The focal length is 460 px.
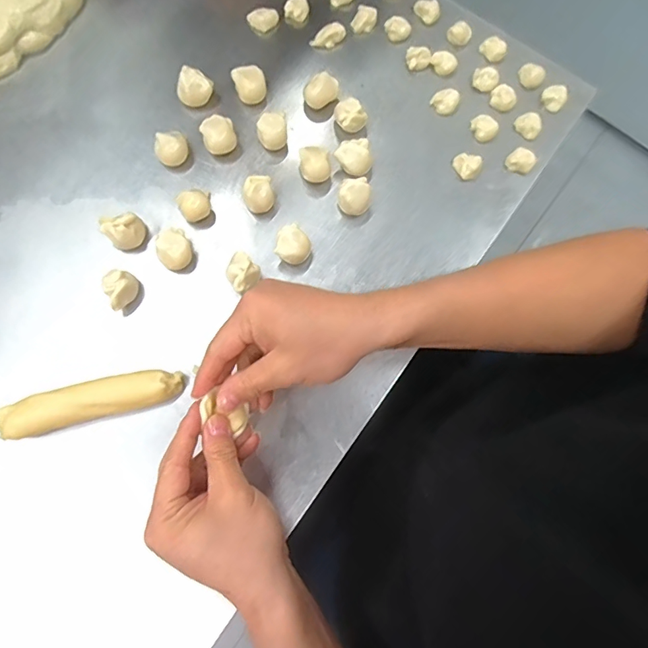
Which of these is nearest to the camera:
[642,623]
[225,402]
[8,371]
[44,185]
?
[642,623]

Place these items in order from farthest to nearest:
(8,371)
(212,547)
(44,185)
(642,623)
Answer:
1. (44,185)
2. (8,371)
3. (212,547)
4. (642,623)

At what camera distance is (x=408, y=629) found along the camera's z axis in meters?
0.317

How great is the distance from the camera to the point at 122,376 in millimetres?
413

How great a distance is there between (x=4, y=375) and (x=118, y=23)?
0.396 m

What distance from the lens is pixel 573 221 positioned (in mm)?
1612

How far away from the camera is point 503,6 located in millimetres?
1487

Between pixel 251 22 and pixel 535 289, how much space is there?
0.438 m

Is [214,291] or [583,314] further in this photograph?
[214,291]

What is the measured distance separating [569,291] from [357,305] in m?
0.157

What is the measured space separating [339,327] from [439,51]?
0.384m

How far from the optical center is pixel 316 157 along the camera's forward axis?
1.506 ft

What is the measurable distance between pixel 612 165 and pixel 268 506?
1677mm

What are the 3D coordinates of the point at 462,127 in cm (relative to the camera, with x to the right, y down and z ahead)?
(15.3, -21.6, 50.3)

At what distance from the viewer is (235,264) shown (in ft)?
1.400

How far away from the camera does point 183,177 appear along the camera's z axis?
0.480m

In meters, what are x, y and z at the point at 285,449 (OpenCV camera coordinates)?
(-0.035, 0.115, 0.420)

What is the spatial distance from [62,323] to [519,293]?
16.03 inches

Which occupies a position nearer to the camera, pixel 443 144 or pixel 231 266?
pixel 231 266

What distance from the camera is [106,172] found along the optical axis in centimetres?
47.6

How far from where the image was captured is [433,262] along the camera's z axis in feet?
1.532

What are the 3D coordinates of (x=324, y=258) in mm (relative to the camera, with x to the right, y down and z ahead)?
(1, -66, 464)

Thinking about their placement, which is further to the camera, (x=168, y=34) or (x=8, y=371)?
(x=168, y=34)
